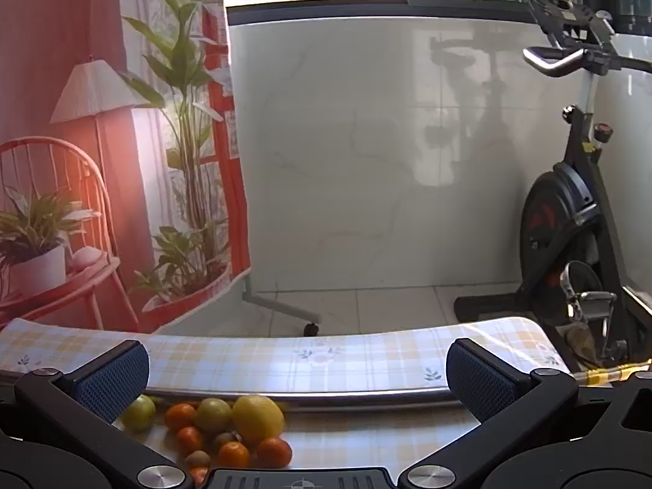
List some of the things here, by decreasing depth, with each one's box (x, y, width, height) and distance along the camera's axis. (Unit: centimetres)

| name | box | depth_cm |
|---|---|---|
| orange fruit | [164, 403, 31, 28] | 50.3 |
| green fruit | [120, 395, 36, 37] | 49.9 |
| green fruit | [194, 398, 38, 36] | 48.9 |
| green fruit | [232, 395, 53, 49] | 47.5 |
| orange fruit | [176, 426, 28, 27] | 47.1 |
| brown round fruit | [185, 450, 26, 17] | 44.8 |
| orange fruit | [256, 437, 37, 32] | 44.5 |
| orange fruit | [218, 441, 32, 28] | 44.3 |

